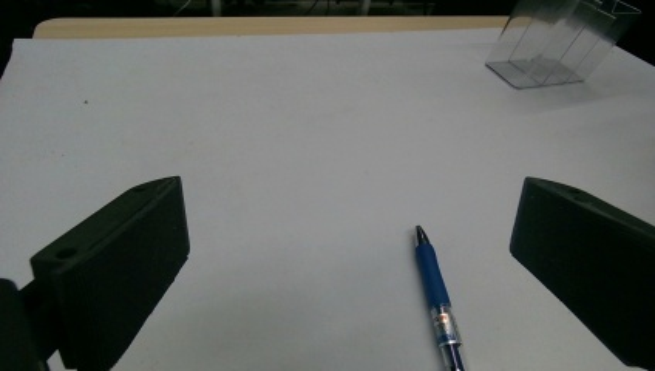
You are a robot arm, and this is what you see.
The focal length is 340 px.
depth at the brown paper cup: no brown paper cup in this image
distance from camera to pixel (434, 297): 18.5 cm
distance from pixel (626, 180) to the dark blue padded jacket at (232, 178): not in frame
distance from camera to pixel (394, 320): 18.2 cm
